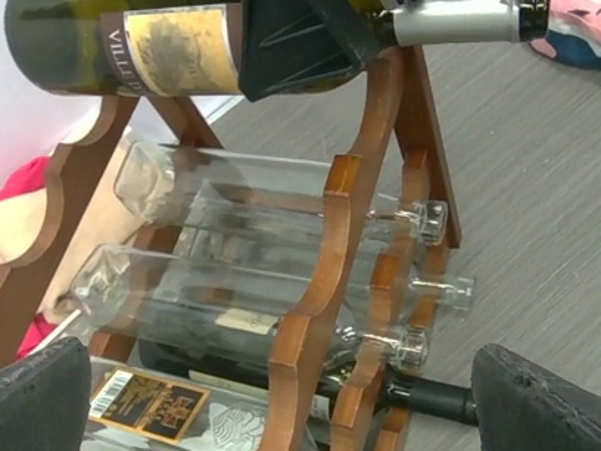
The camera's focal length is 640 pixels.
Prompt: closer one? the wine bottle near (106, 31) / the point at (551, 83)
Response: the wine bottle near (106, 31)

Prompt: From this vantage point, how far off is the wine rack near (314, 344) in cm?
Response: 31.2 cm

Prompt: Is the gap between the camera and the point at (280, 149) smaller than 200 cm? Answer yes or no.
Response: yes

